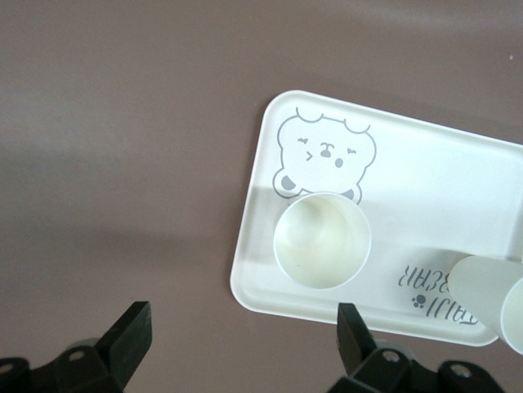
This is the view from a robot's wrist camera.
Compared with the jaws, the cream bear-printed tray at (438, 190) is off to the right.
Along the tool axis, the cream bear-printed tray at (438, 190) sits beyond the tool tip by 17.4 cm.
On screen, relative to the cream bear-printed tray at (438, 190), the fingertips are lower.
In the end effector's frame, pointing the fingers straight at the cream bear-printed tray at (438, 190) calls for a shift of 19.4 cm to the right and 5.7 cm up.
